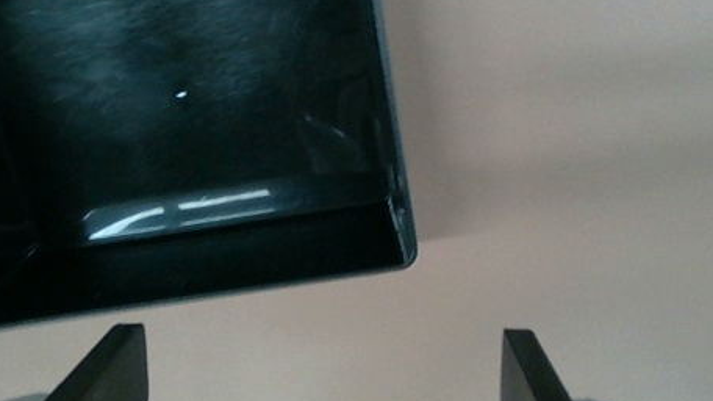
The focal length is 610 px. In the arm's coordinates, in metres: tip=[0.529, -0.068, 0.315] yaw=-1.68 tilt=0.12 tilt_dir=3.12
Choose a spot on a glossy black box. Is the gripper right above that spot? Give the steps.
Glossy black box: pixel (141, 113)
Going straight down, the gripper lands at: (347, 105)
Error right in the image: about -0.161 m
Error up in the image: about -0.004 m
Image right, in the arm's axes = (cos(yaw), sin(yaw)) = (cos(-1.68), sin(-1.68)) = (-0.109, -0.994)
Image up, in the arm's axes = (-sin(yaw), cos(yaw)) = (0.994, -0.109)
Move = error right * image right + error up * image up = -0.161 * (-0.109, -0.994) + (-0.004) * (0.994, -0.109) = (0.014, 0.160) m
Goal = tip + move = (0.529, -0.068) + (0.014, 0.160) = (0.543, 0.092) m
Length of the move = sqrt(0.014^2 + 0.160^2) = 0.161 m
Lined up (within 0.02 m)? 0.161 >= 0.02, so no
